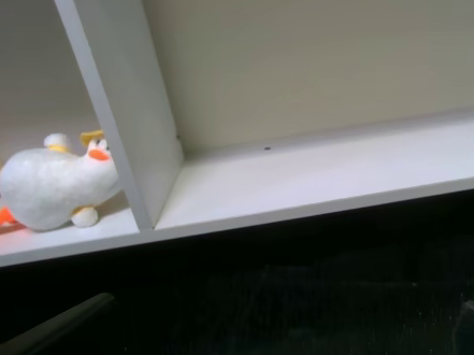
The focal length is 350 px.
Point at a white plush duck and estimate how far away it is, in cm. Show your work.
Position in the image: (55, 182)
Endpoints: (25, 150), (38, 229)
Size in pixels = √((38 - 25)² + (229 - 150)²) = 80 px
True size ≈ 7.0 cm
Depth = focal length × true size / size in pixels = 350 × 7.0 / 80 = 30.6 cm
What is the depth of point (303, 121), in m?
0.452
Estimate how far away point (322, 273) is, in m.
0.341
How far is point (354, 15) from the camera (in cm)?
40.2
